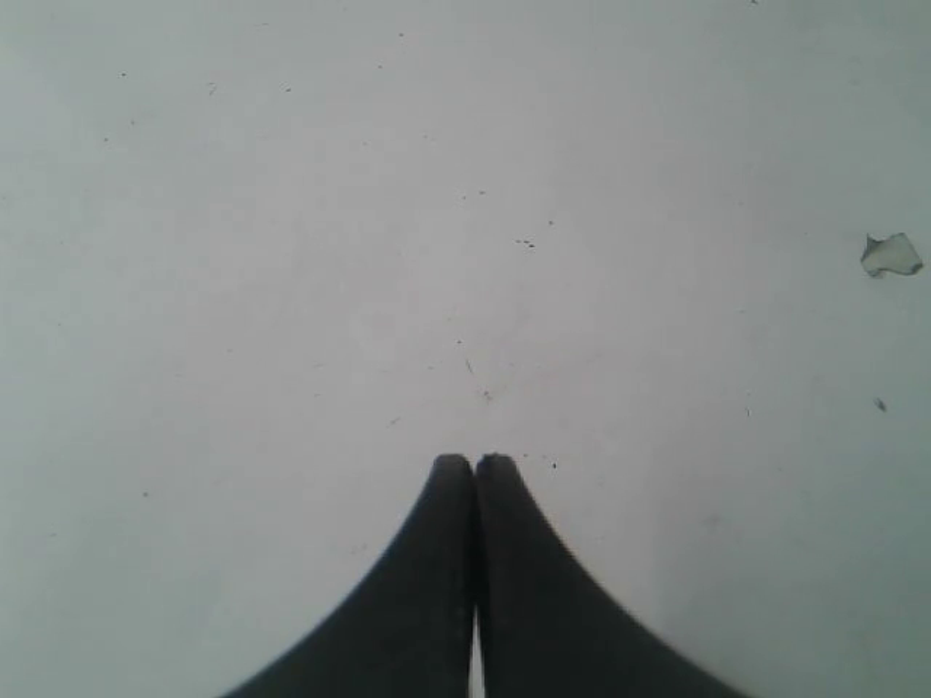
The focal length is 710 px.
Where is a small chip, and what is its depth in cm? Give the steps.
Location: (890, 256)
Opposite edges: (889, 236), (892, 274)
Size in the image = √((892 − 889)² + (274 − 236)²) = 38 px
Actual size ≈ 1.5 cm
Depth = focal length × actual size ÷ size in the image = 710 × 1.5 ÷ 38 = 28.0 cm
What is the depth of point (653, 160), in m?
0.326
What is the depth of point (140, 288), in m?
0.354
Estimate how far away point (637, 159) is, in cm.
32.9
